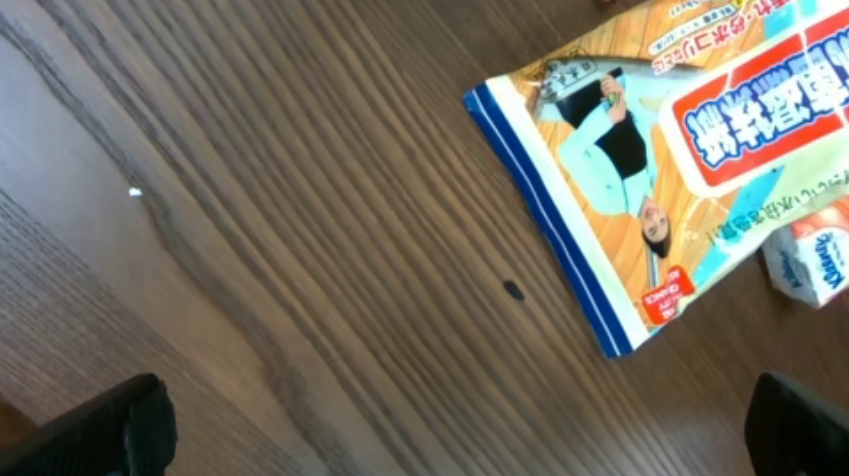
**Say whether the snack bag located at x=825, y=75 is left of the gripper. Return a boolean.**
False

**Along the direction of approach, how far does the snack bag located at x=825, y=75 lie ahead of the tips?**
16.1 cm more.

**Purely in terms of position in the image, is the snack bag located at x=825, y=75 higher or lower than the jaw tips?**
The snack bag located at x=825, y=75 is higher in the image.

